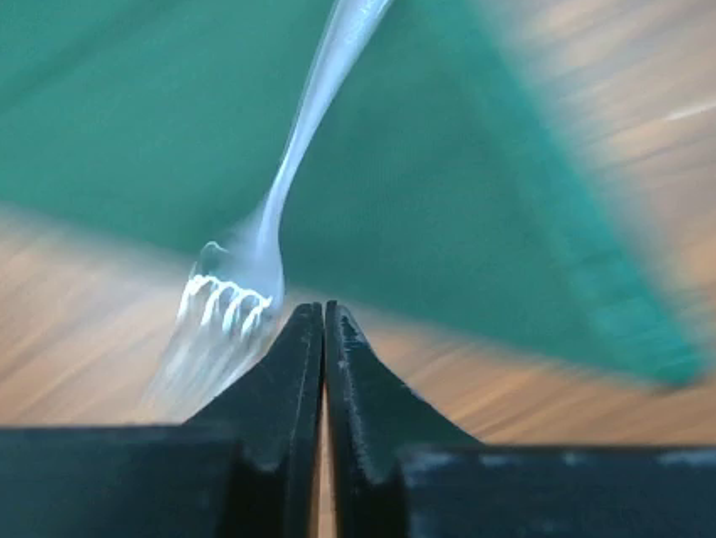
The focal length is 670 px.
Query: In this image, is the surface at 71,326 over 40 cm away from the camera?
Result: no
Query: In this image, is the surface at 511,198 over 10 cm away from the camera?
Result: yes
Query: In this image, is the surface at 240,36 over 10 cm away from the camera?
Result: yes
